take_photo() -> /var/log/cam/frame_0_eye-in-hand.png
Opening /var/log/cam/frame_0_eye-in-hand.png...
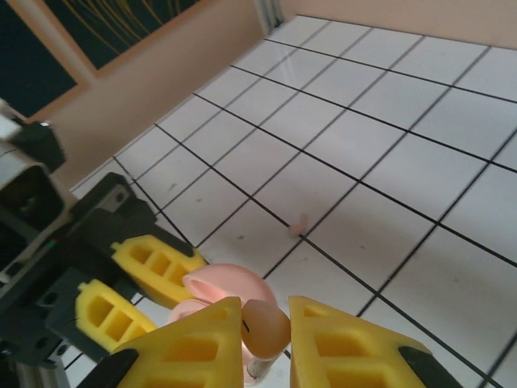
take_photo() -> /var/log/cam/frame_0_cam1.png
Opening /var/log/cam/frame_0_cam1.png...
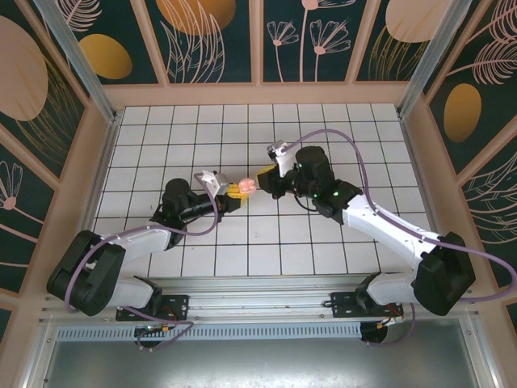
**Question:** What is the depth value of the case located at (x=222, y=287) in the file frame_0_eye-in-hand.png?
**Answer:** 13.1 centimeters

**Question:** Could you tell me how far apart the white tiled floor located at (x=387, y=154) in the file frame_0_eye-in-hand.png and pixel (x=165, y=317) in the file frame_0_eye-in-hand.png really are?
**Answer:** 33.4 centimeters

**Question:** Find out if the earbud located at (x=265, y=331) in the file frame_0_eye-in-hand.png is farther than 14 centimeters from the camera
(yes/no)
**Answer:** No

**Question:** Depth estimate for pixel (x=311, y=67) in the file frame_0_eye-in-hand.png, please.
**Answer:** 56.8 centimeters

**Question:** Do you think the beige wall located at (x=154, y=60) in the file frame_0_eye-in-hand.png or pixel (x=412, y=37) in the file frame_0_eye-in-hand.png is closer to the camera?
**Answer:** Pixel (x=412, y=37) in the file frame_0_eye-in-hand.png

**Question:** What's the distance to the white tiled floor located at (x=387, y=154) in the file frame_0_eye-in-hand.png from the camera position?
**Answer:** 40.3 centimeters

